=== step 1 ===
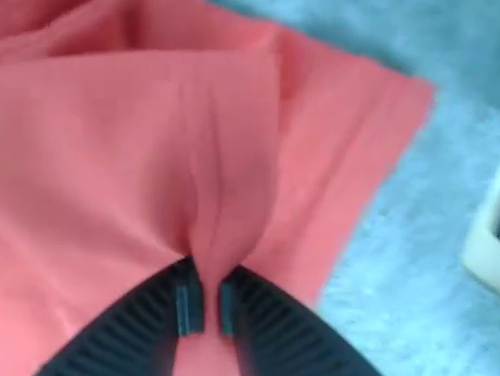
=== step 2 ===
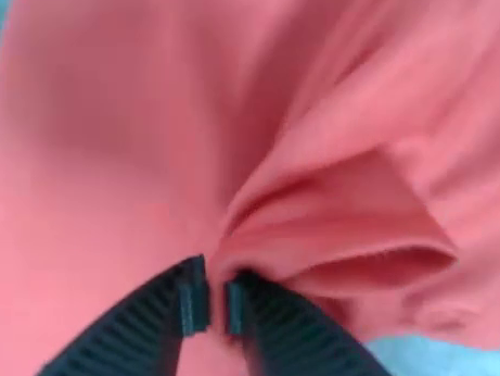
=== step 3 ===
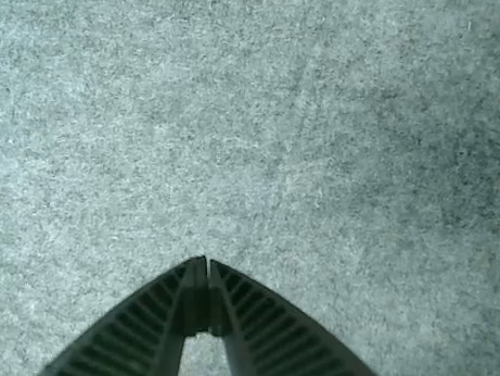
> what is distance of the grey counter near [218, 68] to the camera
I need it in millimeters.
Approximately 242 mm
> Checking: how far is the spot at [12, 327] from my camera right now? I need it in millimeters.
Approximately 259 mm
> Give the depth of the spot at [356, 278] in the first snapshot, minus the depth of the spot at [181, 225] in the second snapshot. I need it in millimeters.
36 mm
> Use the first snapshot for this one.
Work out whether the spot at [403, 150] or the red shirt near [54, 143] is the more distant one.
The spot at [403, 150]
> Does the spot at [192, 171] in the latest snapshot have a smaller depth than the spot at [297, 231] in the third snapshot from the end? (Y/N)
N
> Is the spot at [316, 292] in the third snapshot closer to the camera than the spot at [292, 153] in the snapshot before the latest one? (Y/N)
N
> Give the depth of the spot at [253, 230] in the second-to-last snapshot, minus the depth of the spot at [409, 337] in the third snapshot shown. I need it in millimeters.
-110 mm
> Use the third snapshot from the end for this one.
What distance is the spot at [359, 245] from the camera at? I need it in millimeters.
Approximately 176 mm
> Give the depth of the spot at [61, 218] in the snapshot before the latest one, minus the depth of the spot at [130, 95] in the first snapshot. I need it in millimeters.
29 mm
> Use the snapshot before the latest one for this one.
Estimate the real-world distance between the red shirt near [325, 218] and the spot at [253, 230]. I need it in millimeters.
Approximately 19 mm
